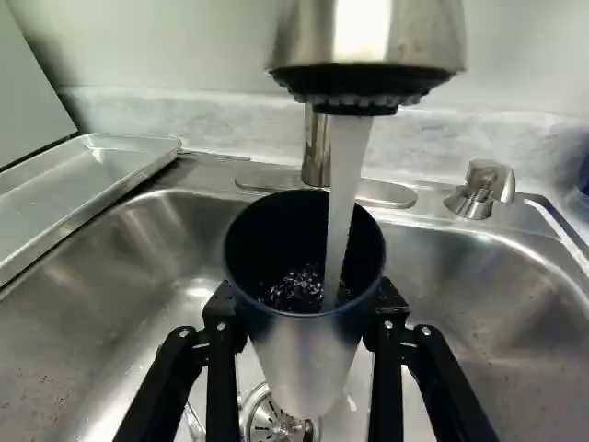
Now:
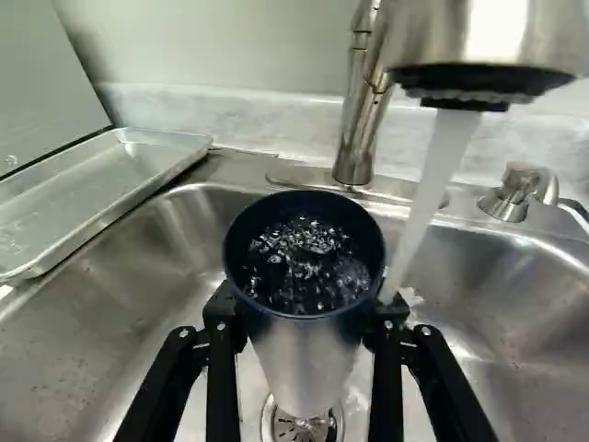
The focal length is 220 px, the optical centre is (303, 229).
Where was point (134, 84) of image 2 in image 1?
[101, 89]
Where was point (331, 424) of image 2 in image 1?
[307, 429]
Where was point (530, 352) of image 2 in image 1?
[502, 347]
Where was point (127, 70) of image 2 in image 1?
[93, 75]
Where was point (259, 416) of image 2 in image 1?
hidden
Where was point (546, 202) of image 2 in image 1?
[503, 199]
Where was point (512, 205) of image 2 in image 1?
[476, 203]
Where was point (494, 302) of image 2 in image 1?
[465, 299]
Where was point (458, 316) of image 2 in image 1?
[432, 313]
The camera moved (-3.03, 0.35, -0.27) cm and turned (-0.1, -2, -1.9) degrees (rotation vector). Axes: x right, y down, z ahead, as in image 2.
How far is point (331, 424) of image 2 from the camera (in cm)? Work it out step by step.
In image 1: (307, 429)
Lens distortion: small
With the camera's turn undone = (307, 429) rotated by (0.1, 2, 1.9) degrees = (308, 429)
Disparity in x = 308 - 331 = -23 px
Pixels from centre = 308 - 303 = 5 px
Depth = (focal length * move right - pixels from centre * move ahead) / disparity = (220 * (-3.03) - 5 * (-0.27)) / (-23) = (-666.6 - (-1.35)) / (-23) = -665.25 / (-23) = 28.9 cm
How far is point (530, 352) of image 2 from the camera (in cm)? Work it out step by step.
In image 1: (502, 347)
Lens distortion: too large to triangulate
Depth: about 25.9 cm
